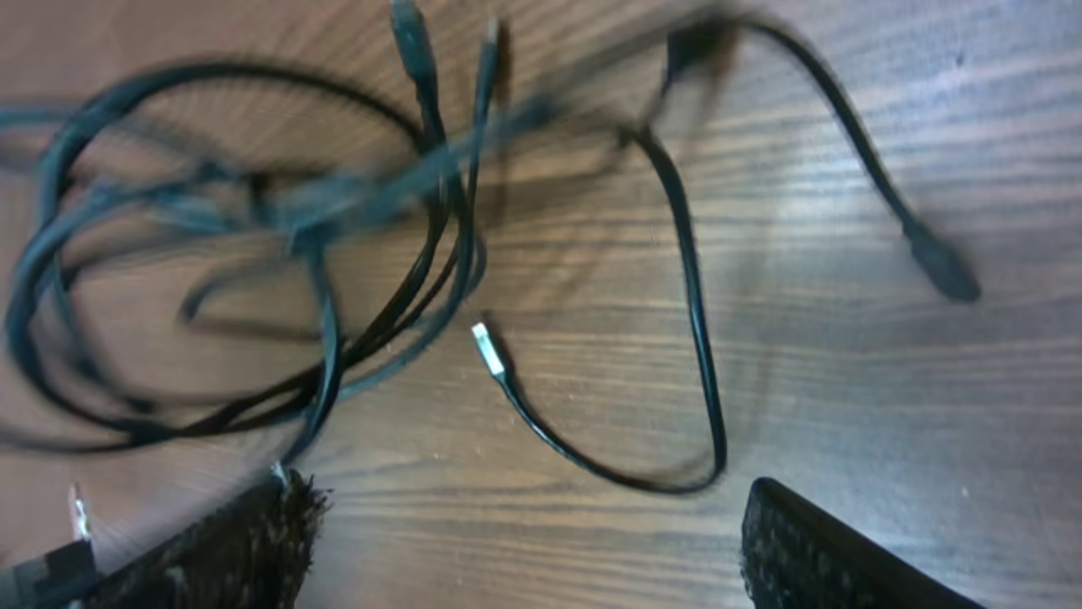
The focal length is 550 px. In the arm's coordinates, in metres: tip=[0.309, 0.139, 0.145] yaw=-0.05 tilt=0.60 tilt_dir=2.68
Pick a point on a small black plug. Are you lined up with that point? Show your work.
Small black plug: at (944, 268)
Where the gripper would land if lowered straight down: (740, 325)
Error right in the image: about 0.064 m
Error up in the image: about 0.029 m
Image right, in the arm's axes = (cos(yaw), sin(yaw)) = (cos(-0.05), sin(-0.05)) = (0.999, -0.050)
Image up, in the arm's axes = (-sin(yaw), cos(yaw)) = (0.050, 0.999)
Move = error right * image right + error up * image up = 0.064 * (0.999, -0.050) + 0.029 * (0.050, 0.999) = (0.065, 0.026) m
Target = tip + move = (0.309, 0.139) + (0.065, 0.026) = (0.374, 0.165) m
Distance to move = sqrt(0.065^2 + 0.026^2) = 0.070 m
Lined up (within 0.02 m)? 0.070 >= 0.02, so no
